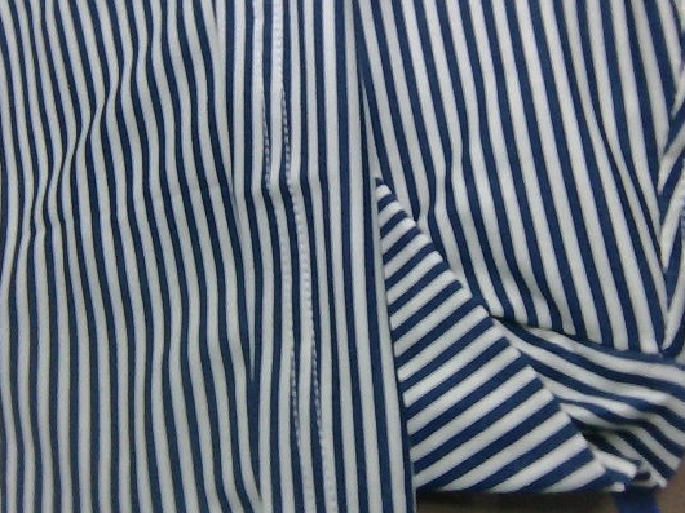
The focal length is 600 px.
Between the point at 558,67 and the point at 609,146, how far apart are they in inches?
0.97

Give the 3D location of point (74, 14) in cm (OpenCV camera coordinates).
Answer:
(-8.8, -7.9, 19.3)

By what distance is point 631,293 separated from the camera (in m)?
0.149

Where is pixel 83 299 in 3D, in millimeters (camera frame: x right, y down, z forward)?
(-81, 13, 187)

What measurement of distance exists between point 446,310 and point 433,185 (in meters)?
0.035

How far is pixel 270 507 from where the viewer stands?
163 mm

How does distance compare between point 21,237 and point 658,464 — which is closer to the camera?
point 658,464

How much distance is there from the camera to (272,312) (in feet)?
0.555

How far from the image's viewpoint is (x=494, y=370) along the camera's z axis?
6.00 inches

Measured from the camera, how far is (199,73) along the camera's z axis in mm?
181

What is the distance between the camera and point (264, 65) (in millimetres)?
174

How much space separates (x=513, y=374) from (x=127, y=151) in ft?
0.432

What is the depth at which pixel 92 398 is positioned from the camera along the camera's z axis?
18.4cm

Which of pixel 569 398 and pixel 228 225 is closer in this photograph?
pixel 569 398

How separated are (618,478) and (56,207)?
0.178 m

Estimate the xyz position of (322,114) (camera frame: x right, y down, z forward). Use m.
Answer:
(-0.006, -0.040, 0.166)

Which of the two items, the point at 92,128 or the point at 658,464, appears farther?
the point at 92,128

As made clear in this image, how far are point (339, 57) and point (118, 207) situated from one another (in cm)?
8.2

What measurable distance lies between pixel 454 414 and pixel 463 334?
2.0cm

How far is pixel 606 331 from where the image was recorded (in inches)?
5.96

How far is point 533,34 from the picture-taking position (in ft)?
0.525
